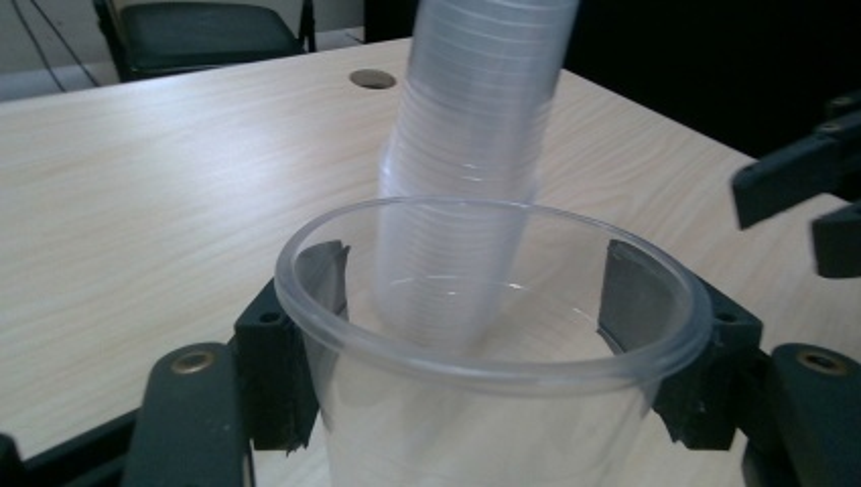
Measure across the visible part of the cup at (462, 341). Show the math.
Physical size ≈ 6.2 cm
Opposite edges: (305, 341), (703, 341)
Apparent size = 703 − 305 = 398 px
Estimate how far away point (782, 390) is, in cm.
6.0
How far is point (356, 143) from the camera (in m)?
0.37
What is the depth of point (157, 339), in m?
0.21
